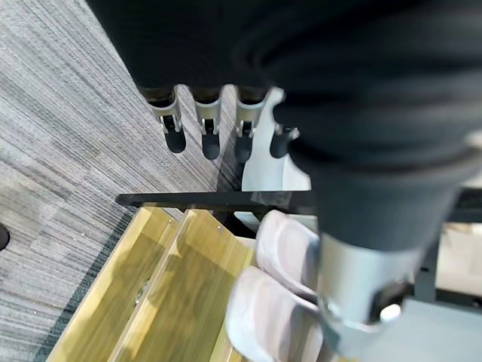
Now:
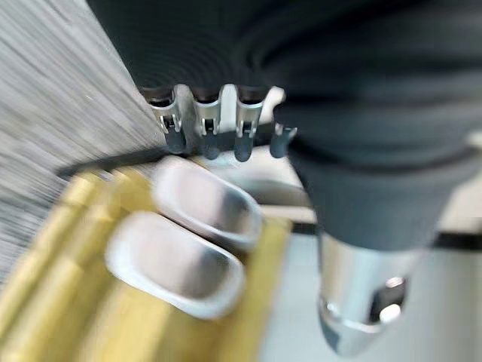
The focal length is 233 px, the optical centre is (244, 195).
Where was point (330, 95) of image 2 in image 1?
on the gripper
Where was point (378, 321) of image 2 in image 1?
on the gripper
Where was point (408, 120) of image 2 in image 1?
on the gripper
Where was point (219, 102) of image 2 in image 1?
on the gripper
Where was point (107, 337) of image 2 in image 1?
out of view
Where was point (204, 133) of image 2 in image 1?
on the gripper
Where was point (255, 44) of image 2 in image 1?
on the gripper
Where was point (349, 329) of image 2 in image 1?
on the gripper
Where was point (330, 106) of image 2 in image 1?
on the gripper
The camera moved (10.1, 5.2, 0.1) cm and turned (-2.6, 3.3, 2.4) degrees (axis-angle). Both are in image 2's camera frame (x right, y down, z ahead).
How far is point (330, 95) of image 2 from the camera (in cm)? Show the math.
Same point in image 1: it moves with the camera, so can't triangulate
Estimated depth: about 4.8 cm
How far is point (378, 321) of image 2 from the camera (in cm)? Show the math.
Same point in image 1: it moves with the camera, so can't triangulate
Estimated depth: about 8.7 cm
